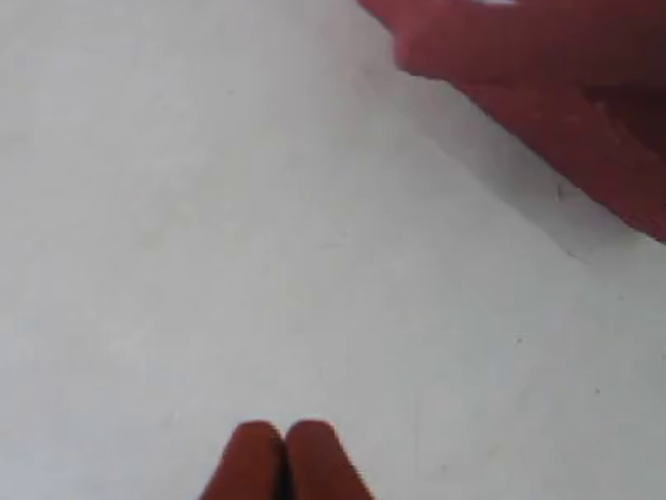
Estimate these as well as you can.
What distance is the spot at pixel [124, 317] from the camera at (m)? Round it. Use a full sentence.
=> From the viewpoint of this photo, the spot at pixel [124, 317] is 0.20 m away.
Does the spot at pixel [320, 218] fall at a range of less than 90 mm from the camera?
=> No
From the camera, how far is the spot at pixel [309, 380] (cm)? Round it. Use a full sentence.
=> Along the camera's viewing axis, the spot at pixel [309, 380] is 21 cm out.
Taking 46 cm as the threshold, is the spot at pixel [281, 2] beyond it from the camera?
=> No
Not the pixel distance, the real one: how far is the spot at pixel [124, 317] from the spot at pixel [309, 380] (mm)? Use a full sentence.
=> The straight-line distance between the spot at pixel [124, 317] and the spot at pixel [309, 380] is 50 mm.
